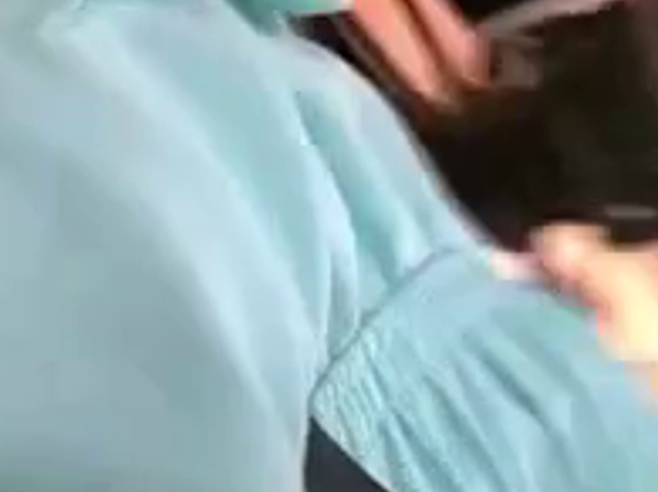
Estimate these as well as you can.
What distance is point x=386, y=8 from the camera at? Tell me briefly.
The camera is separated from point x=386, y=8 by 48.3 cm.

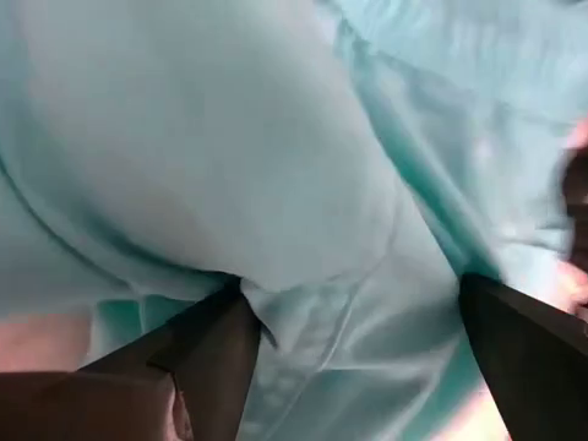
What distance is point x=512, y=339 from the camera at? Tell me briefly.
The camera is separated from point x=512, y=339 by 7.8 cm.

